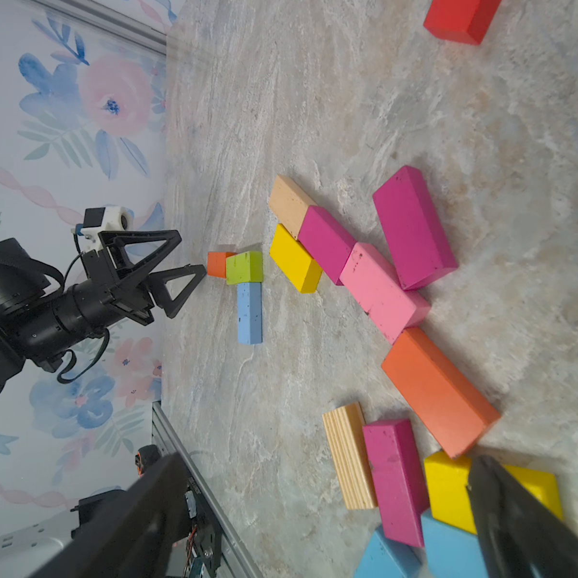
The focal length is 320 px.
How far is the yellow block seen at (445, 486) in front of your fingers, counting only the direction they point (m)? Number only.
0.044
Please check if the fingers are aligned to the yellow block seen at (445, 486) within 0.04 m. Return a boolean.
False
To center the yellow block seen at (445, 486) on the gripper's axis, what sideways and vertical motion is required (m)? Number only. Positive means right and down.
[0.057, 0.070]
